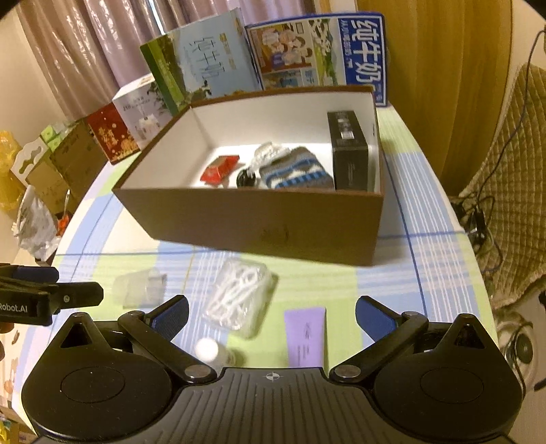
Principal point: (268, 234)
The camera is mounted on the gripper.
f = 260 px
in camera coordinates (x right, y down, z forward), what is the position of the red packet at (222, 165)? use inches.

(-3.4, -4.8, 16.6)

